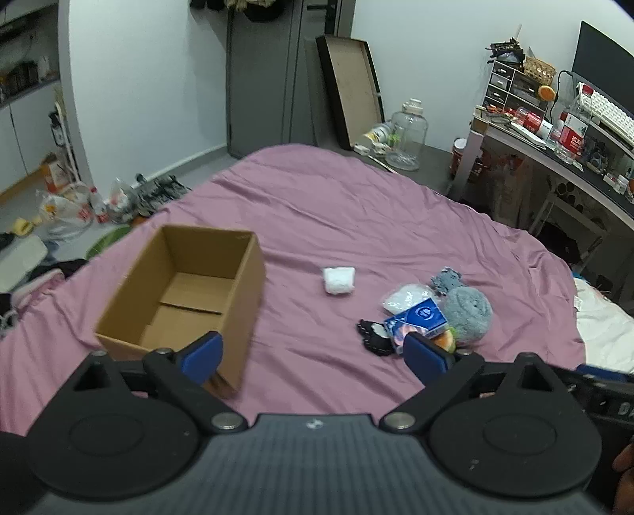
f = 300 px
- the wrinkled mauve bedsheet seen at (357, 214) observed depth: 23.4 inches
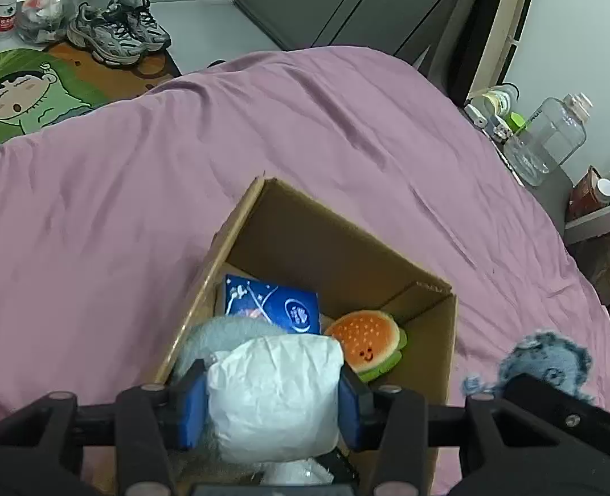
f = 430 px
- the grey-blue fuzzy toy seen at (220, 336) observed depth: 8.0 inches
